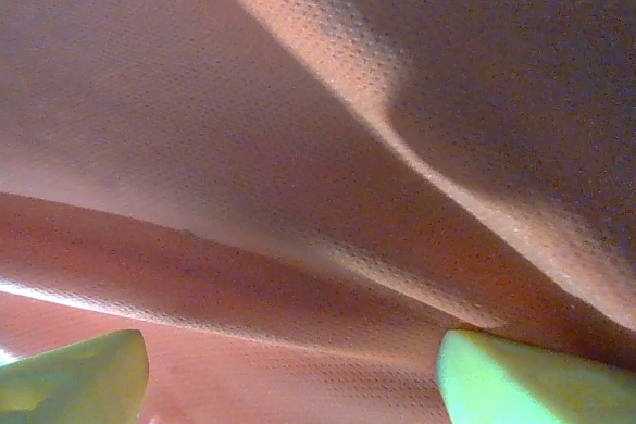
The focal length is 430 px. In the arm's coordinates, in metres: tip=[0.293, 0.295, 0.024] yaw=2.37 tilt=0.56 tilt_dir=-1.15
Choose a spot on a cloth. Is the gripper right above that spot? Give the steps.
Cloth: at (294, 153)
Spot straight below the gripper: (312, 334)
Gap right in the image ≈ -0.006 m
Gap up in the image ≈ 0.042 m
Image right, in the arm's axes = (cos(yaw), sin(yaw)) = (cos(2.37), sin(2.37)) = (-0.717, 0.697)
Image up, in the arm's axes = (-sin(yaw), cos(yaw)) = (-0.697, -0.717)
Move = gap right × image right + gap up × image up = -0.006 × (-0.717, 0.697) + 0.042 × (-0.697, -0.717) = (-0.025, -0.034) m
New position = tip + move = (0.293, 0.295) + (-0.025, -0.034) = (0.268, 0.261) m
Distance to move = √((-0.025)² + (-0.034)²) = 0.042 m
Lined up (within 0.02 m)? 0.042 ≥ 0.02, so no
